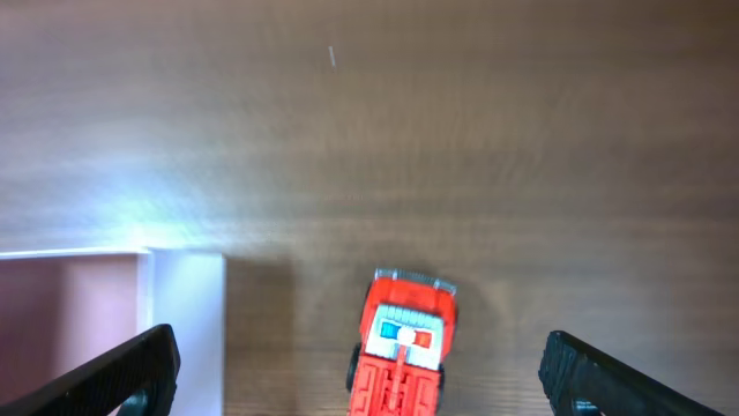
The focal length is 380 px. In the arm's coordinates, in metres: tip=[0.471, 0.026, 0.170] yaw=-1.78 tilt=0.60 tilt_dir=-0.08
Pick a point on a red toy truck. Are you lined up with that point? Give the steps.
Red toy truck: pixel (409, 313)
Going straight down, the gripper lands at: (384, 302)
Offset right in the image ~ 0.015 m
Offset up in the image ~ -0.006 m
Image right, in the arm's axes = (cos(yaw), sin(yaw)) = (cos(-1.78), sin(-1.78)) = (-0.208, -0.978)
Image up, in the arm's axes = (-sin(yaw), cos(yaw)) = (0.978, -0.208)
Move = offset right * image right + offset up * image up = 0.015 * (-0.208, -0.978) + (-0.006) * (0.978, -0.208) = (-0.009, -0.013) m
Target = tip + move = (0.471, 0.026) + (-0.009, -0.013) = (0.462, 0.013) m
Length of the move = sqrt((-0.009)**2 + (-0.013)**2) = 0.016 m
Lined up (within 0.02 m)? 0.016 < 0.02, so yes
